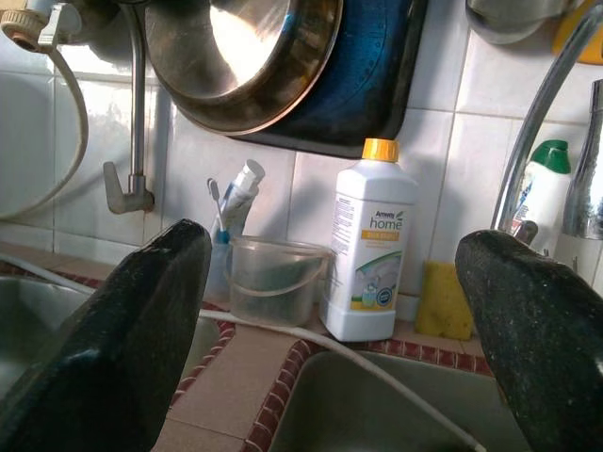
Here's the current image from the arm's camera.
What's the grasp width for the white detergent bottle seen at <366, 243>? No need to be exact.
Roughly 83 mm
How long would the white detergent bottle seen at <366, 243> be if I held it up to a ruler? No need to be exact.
Roughly 225 mm
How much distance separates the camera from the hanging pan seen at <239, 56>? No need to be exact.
Roughly 420 mm
